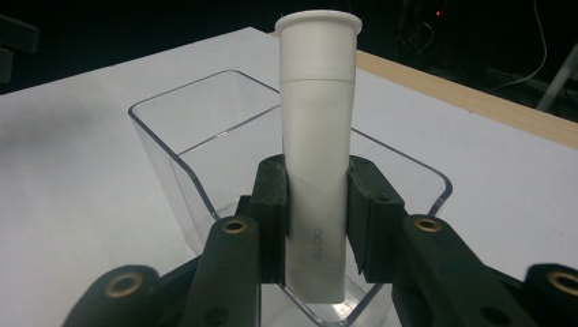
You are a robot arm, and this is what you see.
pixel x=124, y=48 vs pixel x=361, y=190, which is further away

pixel x=124, y=48

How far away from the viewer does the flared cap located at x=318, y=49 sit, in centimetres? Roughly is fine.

8 cm

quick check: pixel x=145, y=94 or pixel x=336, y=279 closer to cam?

pixel x=336, y=279

